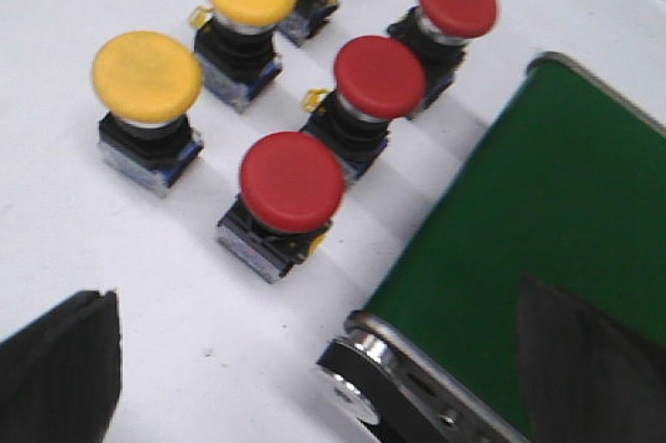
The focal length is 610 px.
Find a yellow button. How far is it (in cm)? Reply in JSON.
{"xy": [145, 75], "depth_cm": 22.2}
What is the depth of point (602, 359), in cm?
9.2
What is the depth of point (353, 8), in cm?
35.5
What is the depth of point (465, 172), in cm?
25.0
